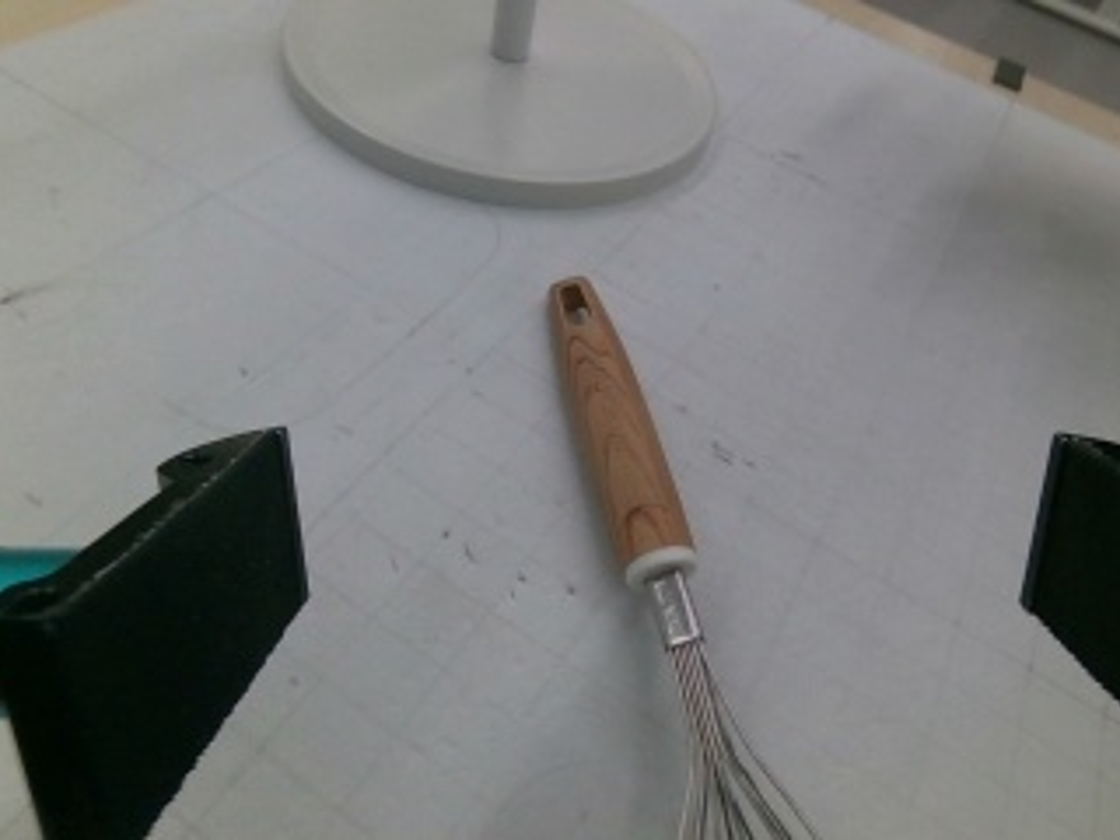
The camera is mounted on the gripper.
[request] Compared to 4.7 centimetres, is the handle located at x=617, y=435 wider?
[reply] no
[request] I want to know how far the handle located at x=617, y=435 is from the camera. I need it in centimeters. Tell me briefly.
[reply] The camera is 23 centimetres from the handle located at x=617, y=435.
